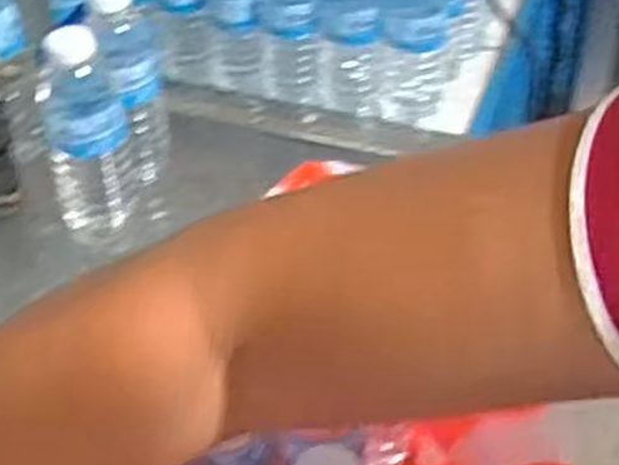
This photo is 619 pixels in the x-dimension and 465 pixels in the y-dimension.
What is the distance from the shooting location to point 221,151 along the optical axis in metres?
0.849

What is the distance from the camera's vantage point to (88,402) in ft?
1.047

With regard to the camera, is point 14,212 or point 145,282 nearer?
point 145,282

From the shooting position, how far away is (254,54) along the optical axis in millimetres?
892

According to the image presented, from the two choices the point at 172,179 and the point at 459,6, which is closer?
the point at 172,179

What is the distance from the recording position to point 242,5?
890 mm

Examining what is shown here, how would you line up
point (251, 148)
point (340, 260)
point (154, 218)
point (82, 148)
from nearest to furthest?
point (340, 260), point (82, 148), point (154, 218), point (251, 148)

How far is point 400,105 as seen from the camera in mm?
905

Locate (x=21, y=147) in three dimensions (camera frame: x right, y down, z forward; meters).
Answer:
(-0.239, -0.070, 0.799)

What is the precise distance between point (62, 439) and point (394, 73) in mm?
614

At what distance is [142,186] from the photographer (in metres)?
0.789

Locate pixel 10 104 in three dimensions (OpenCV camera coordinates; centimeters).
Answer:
(-23.8, -10.1, 76.3)

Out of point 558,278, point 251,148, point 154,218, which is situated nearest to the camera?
point 558,278

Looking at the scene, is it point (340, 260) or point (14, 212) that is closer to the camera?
point (340, 260)

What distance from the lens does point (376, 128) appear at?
2.765ft

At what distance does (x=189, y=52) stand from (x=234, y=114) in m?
0.086

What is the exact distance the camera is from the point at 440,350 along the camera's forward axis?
285mm

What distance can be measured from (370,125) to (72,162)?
27.1 cm

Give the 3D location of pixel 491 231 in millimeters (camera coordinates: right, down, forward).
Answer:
(49, -1, 265)

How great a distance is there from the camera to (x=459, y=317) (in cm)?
27.8

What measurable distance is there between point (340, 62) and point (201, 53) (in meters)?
0.133

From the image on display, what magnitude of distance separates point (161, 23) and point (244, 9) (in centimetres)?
8.2

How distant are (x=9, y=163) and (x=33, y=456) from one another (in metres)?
0.486
